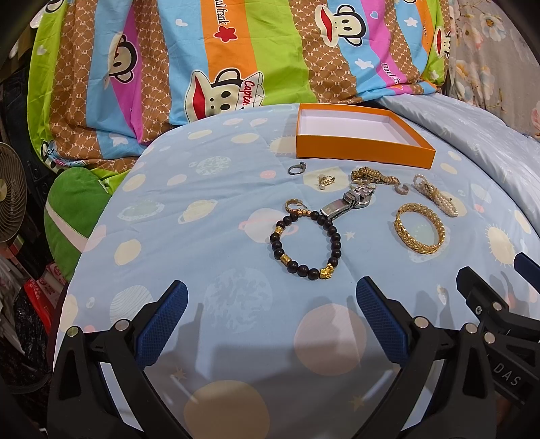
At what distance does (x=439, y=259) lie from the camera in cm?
13.4

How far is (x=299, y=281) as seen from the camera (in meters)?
0.143

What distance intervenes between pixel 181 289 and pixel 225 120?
423 mm

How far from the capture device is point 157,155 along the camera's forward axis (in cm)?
33.7

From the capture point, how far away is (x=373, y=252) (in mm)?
151

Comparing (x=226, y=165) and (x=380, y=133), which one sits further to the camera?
(x=380, y=133)

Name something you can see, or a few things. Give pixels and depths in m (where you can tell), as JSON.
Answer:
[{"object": "silver watch", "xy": [351, 201], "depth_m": 0.184}, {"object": "empty orange box", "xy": [362, 148], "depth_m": 0.239}, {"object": "black bead bracelet", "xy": [305, 241]}, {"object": "striped monkey-print pillow", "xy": [219, 57], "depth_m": 0.407}, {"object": "fan", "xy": [9, 195]}, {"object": "gold chain", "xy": [374, 176]}]

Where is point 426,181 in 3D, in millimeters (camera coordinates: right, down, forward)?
(183, -44, 189)

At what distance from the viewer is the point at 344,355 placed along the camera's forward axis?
10.1cm

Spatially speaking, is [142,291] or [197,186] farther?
[197,186]

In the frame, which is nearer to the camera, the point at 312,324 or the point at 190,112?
the point at 312,324

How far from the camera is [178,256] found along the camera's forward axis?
16.7cm

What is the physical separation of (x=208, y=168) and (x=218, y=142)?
8.7cm

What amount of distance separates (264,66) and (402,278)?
0.561m

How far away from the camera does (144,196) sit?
24.2cm

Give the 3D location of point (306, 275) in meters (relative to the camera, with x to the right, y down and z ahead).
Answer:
(0.026, 0.040, 0.143)

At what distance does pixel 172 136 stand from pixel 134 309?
0.392 metres

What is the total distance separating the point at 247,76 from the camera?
446 mm
